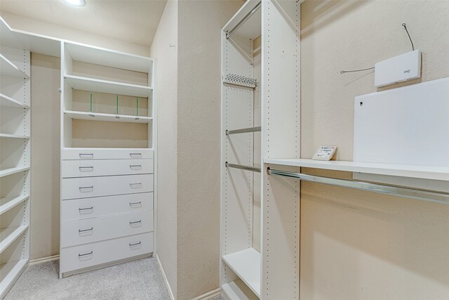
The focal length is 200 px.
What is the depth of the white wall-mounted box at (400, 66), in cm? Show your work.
Endpoints: (374, 73), (421, 62)
Physical size ≈ 18.7 cm
Size in pixels = √((421 - 374)² + (73 - 62)²) = 48 px
Distance = focal length · physical size / size in pixels = 200 · 18.7 / 48 = 77.9 cm
